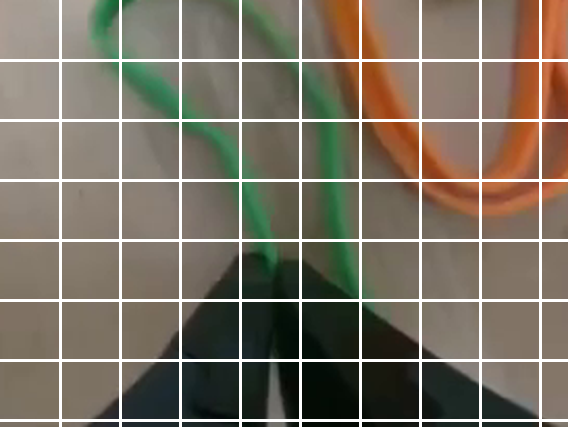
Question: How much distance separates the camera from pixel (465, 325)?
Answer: 10.7 centimetres.

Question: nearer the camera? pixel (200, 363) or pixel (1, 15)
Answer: Pixel (200, 363).

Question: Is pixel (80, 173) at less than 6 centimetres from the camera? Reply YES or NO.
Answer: NO.

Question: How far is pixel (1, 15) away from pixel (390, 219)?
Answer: 6.6 centimetres.

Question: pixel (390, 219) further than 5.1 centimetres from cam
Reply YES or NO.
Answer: YES.

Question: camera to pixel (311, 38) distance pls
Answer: 9.9 centimetres.

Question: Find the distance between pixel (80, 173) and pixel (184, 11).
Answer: 2.9 centimetres.

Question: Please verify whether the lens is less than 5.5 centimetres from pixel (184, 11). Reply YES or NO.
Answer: NO.

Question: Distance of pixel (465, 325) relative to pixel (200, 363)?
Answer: 5.1 centimetres.

